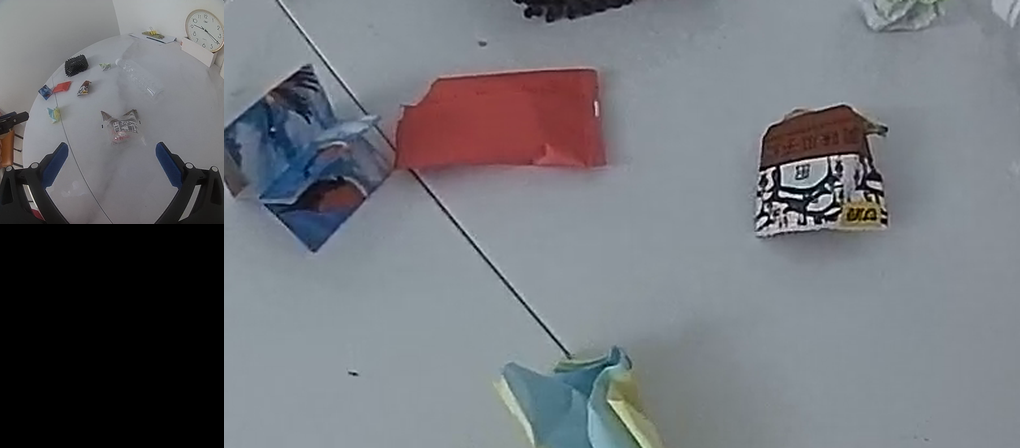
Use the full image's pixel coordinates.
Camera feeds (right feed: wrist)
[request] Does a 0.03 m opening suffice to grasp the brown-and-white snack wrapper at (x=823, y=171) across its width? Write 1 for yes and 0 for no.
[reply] 0
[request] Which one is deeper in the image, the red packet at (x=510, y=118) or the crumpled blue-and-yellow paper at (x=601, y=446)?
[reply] The red packet.
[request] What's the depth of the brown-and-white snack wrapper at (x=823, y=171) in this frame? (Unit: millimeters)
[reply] 302 mm.
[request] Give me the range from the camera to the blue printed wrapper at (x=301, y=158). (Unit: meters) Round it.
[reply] 0.27 m.
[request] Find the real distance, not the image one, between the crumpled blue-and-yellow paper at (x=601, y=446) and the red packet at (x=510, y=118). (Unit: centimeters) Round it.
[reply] 14 cm.
